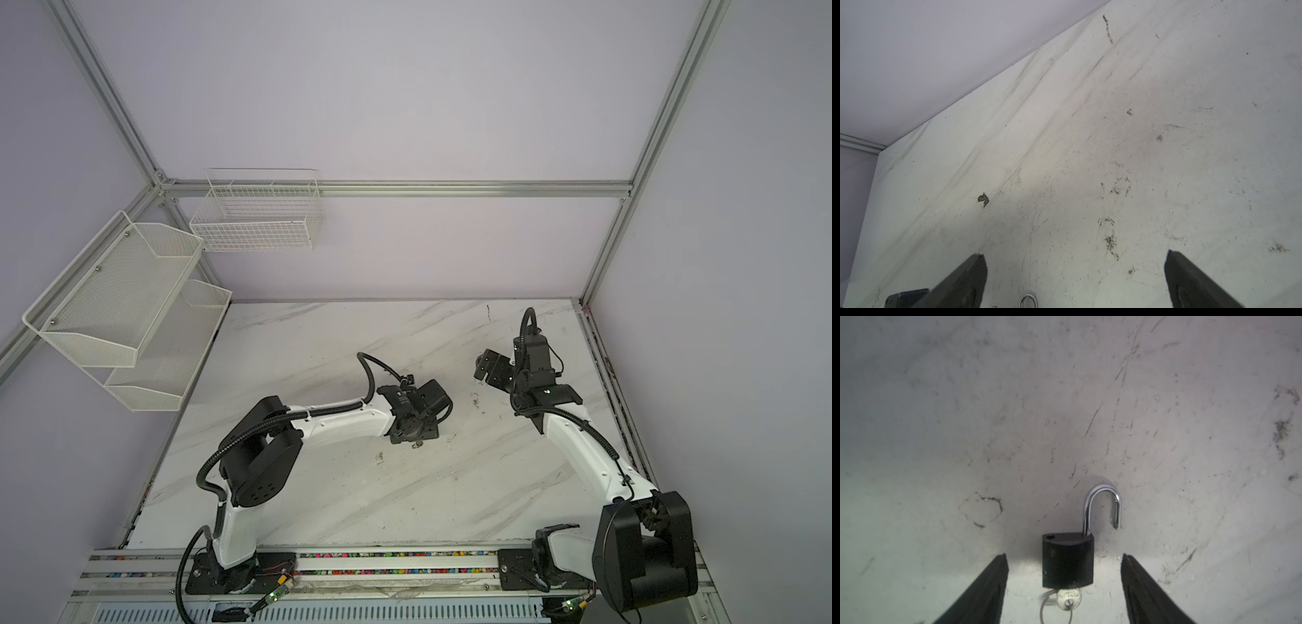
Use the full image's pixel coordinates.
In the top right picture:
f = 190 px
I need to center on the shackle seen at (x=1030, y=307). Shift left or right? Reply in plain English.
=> Pretty sure it's left.
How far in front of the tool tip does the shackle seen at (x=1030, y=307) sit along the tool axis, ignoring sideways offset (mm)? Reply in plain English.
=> 86 mm or so.
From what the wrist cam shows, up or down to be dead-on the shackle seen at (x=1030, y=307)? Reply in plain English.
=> Needs to go down.
